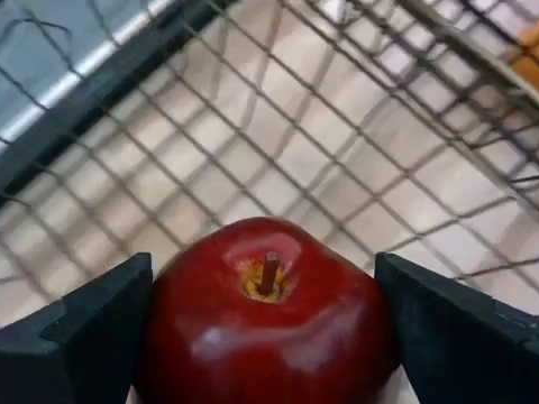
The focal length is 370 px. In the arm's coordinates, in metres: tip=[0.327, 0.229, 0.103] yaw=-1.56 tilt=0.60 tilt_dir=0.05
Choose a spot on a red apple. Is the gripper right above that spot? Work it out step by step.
Red apple: at (266, 314)
Where the gripper would land: (265, 268)
Offset right in the image ≈ -0.001 m
Offset up in the image ≈ -0.012 m
Image right, in the arm's axes = (cos(yaw), sin(yaw)) = (cos(-1.56), sin(-1.56)) = (0.011, -1.000)
Image up, in the arm's axes = (-sin(yaw), cos(yaw)) = (1.000, 0.011)
Move = offset right × image right + offset up × image up = -0.001 × (0.011, -1.000) + (-0.012) × (1.000, 0.011) = (-0.012, 0.001) m
New position = tip + move = (0.327, 0.229) + (-0.012, 0.001) = (0.315, 0.230) m
Distance to move = √((-0.012)² + 0.001²) = 0.012 m
Lined up (within 0.02 m)? 0.012 < 0.02, so yes
